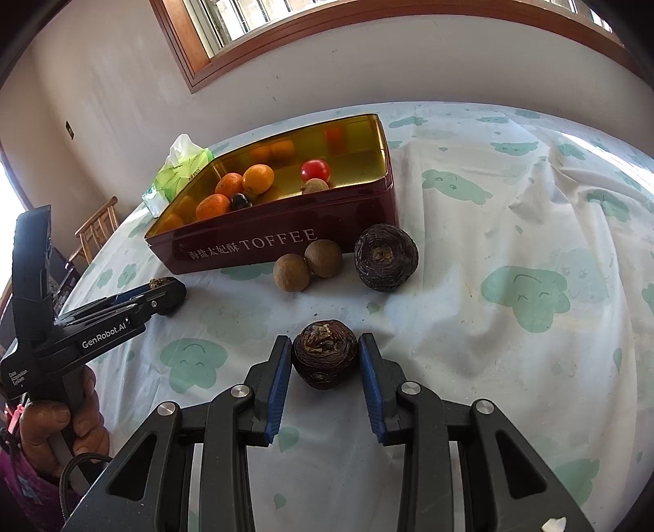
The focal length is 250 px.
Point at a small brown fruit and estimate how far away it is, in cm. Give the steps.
Position in the image: (291, 276)
Edges: (288, 253), (293, 291)
Apparent size = √((293 − 288)² + (291 − 253)²) = 38 px
Actual size ≈ 2.4 cm
Depth = focal length × actual size / apparent size = 250 × 2.4 / 38 = 15.8 cm
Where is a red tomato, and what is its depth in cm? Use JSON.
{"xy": [314, 169], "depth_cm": 23.3}
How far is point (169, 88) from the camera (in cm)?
64.4
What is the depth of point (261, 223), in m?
0.166
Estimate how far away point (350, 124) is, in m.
0.254
